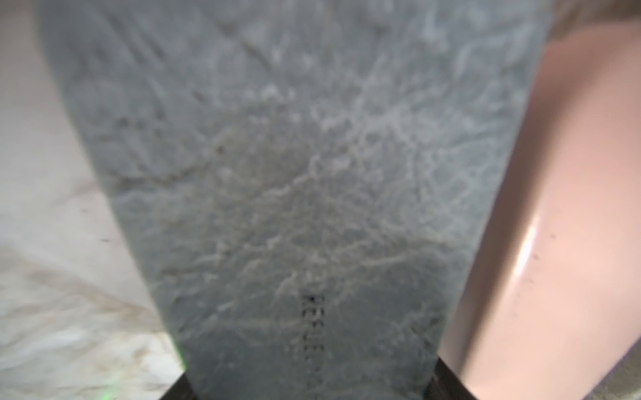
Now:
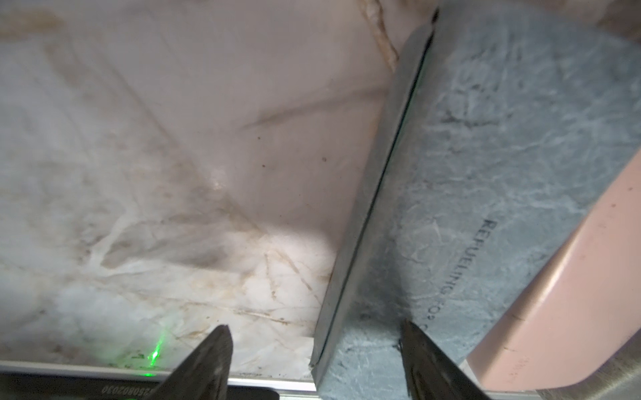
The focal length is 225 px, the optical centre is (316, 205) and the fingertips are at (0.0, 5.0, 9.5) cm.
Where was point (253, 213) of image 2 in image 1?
[117, 292]
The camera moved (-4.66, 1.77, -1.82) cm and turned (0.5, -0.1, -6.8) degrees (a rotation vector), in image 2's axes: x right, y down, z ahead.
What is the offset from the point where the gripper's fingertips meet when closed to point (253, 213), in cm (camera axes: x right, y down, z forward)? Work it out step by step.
In image 1: (117, 292)
Lens distortion: small
With the camera's turn undone = (117, 292) rotated by (-0.5, 0.1, 6.8) degrees = (108, 270)
Disparity in x = 108 - 253 = -145 px
Pixels from centre = 108 - 316 = -208 px
Depth = (focal length * move right - pixels from centre * move ahead) / disparity = (225 * (-4.66) - (-208) * (-1.82)) / (-145) = (-1048.5 - 378.56) / (-145) = -1427.06 / (-145) = 9.8 cm
Right of the camera = (x - centre x) * depth / focal length = (253 - 316) * 9.8 / 225 = -2.7 cm
Down from the camera = (y - centre y) * depth / focal length = (213 - 205) * 9.8 / 225 = 0.3 cm
Offset = (right, down, depth) - fingertips = (-2.7, 0.3, 9.8) - (0.0, 5.0, 9.5) = (-2.7, -4.7, 0.3) cm
Between the fingers? no
